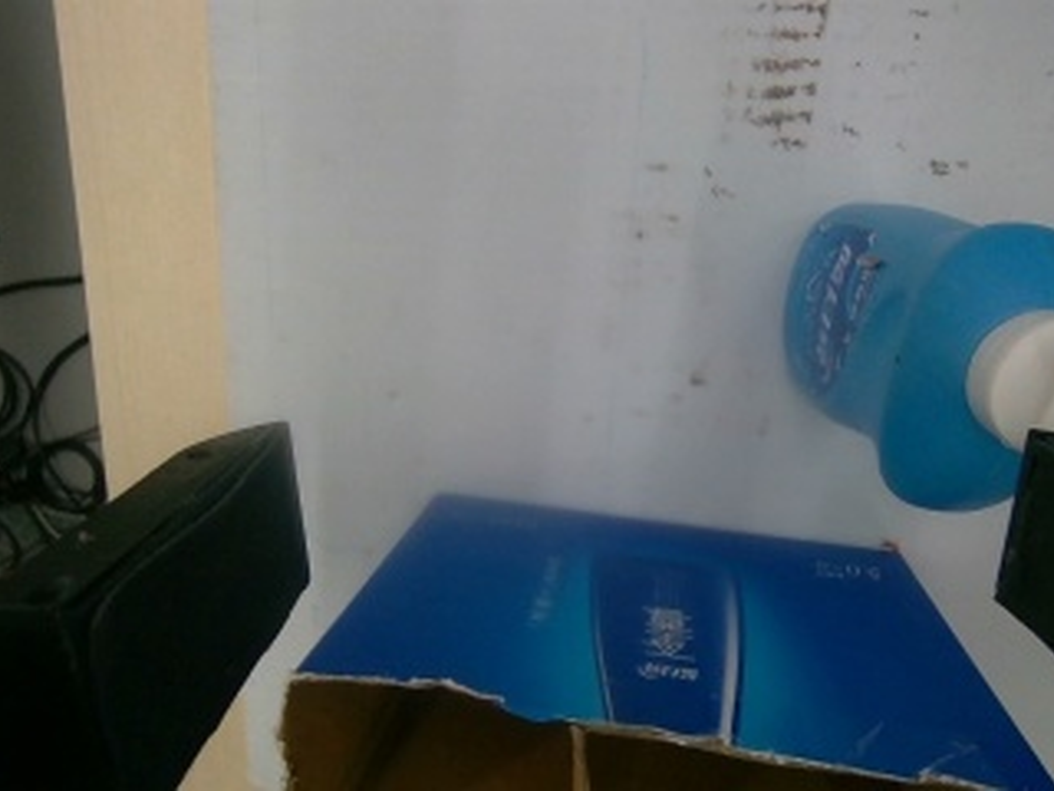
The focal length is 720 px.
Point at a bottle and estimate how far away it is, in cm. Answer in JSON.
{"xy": [956, 347], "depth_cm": 17.5}
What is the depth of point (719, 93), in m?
0.321
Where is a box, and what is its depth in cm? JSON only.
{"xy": [564, 650], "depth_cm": 25.9}
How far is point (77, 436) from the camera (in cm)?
113.4
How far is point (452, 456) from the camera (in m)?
0.380
